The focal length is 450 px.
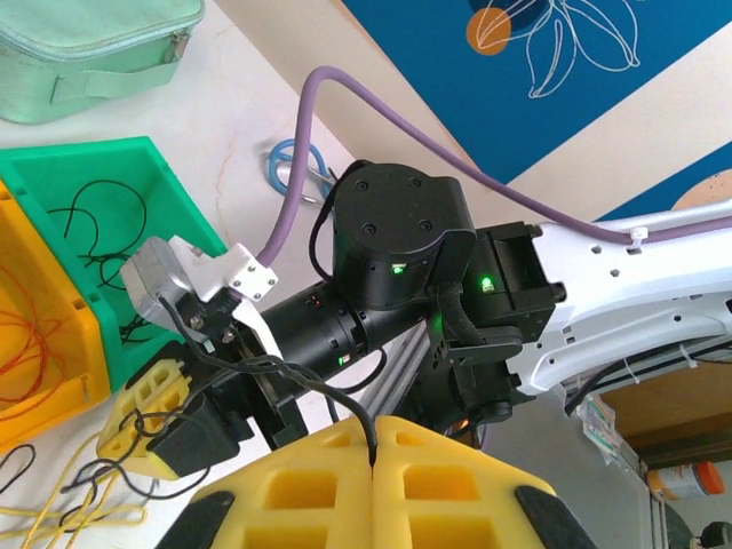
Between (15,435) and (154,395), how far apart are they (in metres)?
0.111

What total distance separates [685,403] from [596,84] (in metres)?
0.733

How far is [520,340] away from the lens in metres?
0.281

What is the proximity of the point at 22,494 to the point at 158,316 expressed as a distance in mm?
206

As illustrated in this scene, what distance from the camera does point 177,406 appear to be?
0.226 meters

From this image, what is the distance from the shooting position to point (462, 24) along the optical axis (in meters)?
0.631

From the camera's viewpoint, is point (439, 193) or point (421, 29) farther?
point (421, 29)

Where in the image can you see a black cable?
(300,379)

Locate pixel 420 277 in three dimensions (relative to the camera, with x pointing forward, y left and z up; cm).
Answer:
(23.1, -2.7, -0.2)

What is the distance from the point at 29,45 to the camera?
350 mm

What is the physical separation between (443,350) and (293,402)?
104 mm

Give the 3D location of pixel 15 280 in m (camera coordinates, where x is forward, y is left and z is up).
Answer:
(0.322, 0.255, -0.005)

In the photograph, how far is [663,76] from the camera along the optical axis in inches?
22.05

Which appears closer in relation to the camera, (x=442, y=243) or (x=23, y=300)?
(x=442, y=243)

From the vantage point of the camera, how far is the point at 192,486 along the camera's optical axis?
35.1 centimetres

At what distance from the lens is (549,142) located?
0.652m

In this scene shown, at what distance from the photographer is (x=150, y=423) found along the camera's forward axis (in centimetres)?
23.1

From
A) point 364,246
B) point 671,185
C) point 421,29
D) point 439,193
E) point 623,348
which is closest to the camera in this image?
point 364,246
